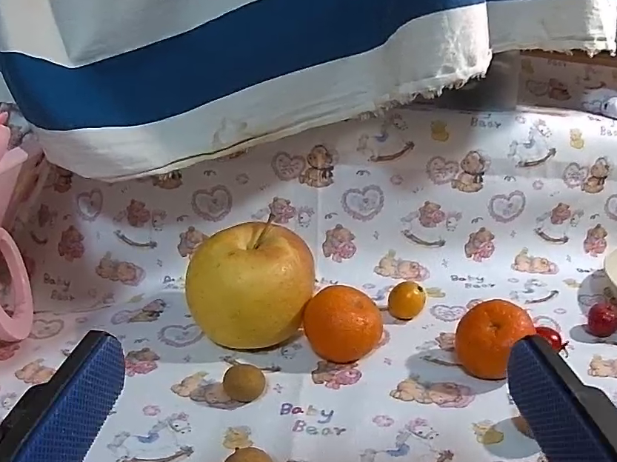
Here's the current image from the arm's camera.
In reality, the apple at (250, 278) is 0.083 metres wide.
